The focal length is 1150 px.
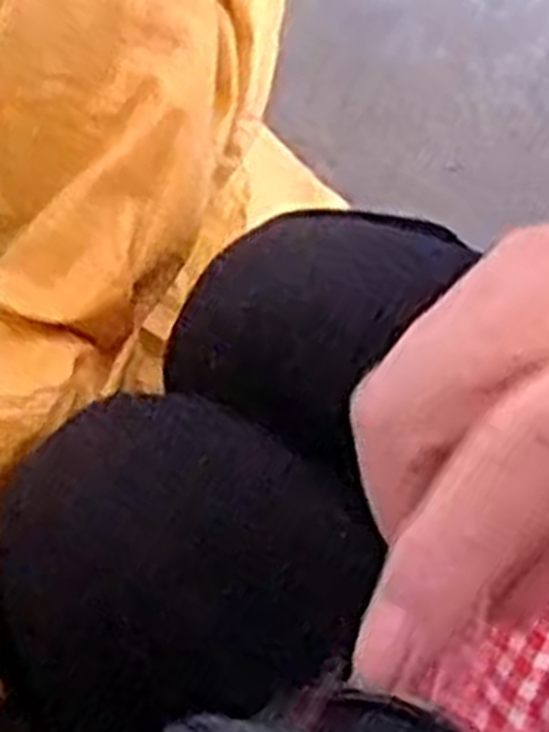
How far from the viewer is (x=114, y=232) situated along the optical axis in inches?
19.04

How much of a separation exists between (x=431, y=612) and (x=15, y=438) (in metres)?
0.27

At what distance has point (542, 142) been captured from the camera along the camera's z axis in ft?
3.17

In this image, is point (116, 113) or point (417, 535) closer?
point (417, 535)

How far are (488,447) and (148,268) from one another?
0.32 m

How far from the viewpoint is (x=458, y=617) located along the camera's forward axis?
0.19m

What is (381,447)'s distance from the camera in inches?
8.43

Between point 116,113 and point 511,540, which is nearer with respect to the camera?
point 511,540

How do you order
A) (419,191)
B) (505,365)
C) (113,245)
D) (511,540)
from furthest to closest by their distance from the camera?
(419,191) → (113,245) → (505,365) → (511,540)

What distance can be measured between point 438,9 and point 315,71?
5.19 inches

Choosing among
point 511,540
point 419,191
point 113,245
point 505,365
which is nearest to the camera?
point 511,540

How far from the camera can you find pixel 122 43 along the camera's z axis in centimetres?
49.6

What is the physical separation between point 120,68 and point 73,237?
75 millimetres

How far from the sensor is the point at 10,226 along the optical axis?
0.52m

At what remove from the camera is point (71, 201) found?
485 mm

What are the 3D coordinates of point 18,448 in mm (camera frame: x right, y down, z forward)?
(-96, 31, 425)

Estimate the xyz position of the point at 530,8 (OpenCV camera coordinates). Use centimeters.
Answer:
(20.6, -28.9, 103.3)

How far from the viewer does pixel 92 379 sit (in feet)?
1.56

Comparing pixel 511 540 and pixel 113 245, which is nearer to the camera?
pixel 511 540

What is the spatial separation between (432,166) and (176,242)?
487mm

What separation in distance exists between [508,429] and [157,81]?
331 millimetres

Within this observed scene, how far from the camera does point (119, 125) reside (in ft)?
1.67

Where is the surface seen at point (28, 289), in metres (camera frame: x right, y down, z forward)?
(-0.103, -0.032, 0.482)
